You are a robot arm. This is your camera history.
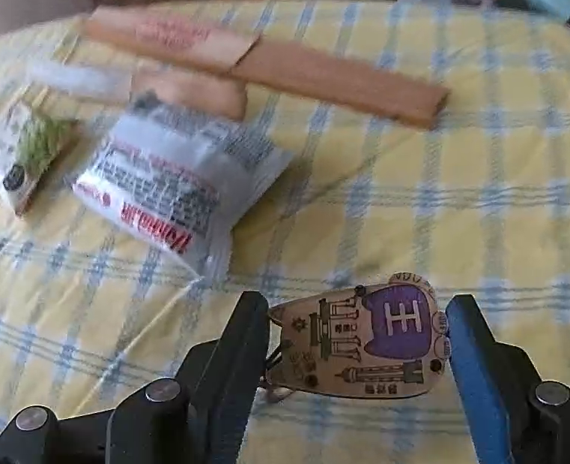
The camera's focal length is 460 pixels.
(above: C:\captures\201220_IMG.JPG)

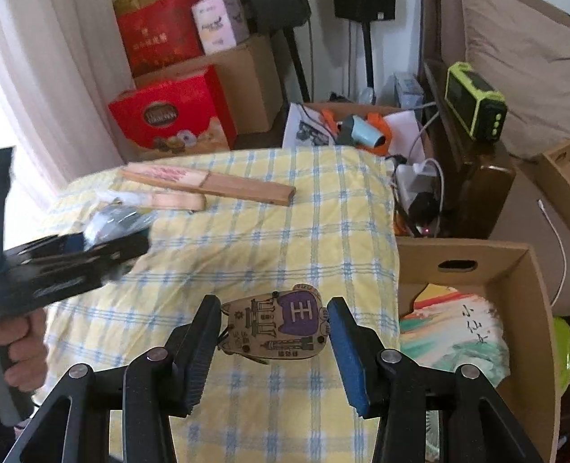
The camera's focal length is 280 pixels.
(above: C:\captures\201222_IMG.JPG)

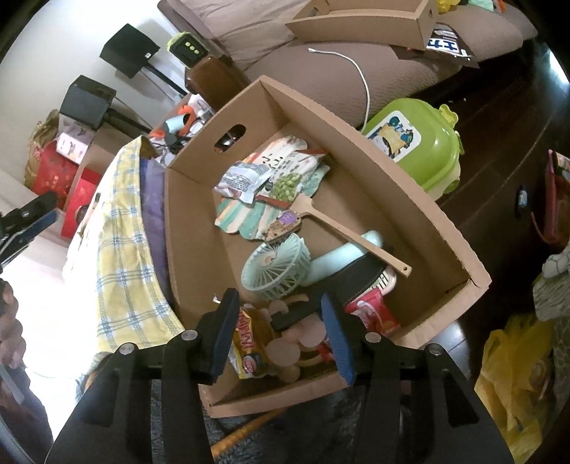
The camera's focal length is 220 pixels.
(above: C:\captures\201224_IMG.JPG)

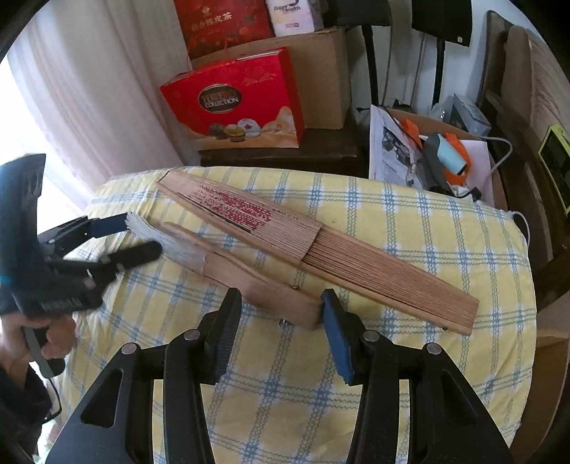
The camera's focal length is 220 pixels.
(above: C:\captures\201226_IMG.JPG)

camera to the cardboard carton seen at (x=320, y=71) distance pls 15.1 in.
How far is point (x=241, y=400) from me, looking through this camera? 4.0 in.
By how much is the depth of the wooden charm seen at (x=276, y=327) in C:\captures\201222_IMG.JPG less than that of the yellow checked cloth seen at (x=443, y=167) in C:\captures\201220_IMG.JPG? 3.1 in.
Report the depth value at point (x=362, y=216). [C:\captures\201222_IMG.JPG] 10.5 in.
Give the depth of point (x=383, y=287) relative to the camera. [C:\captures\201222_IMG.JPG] 8.8 in.
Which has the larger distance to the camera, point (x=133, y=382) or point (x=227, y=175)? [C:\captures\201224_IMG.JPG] Point (x=227, y=175).
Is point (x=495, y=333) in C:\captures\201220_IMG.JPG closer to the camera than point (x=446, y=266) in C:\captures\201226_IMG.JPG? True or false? False.
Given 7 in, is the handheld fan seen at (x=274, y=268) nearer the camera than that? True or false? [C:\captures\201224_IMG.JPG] False.
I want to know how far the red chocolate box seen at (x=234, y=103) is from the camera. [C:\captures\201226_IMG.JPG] 16.6 in.
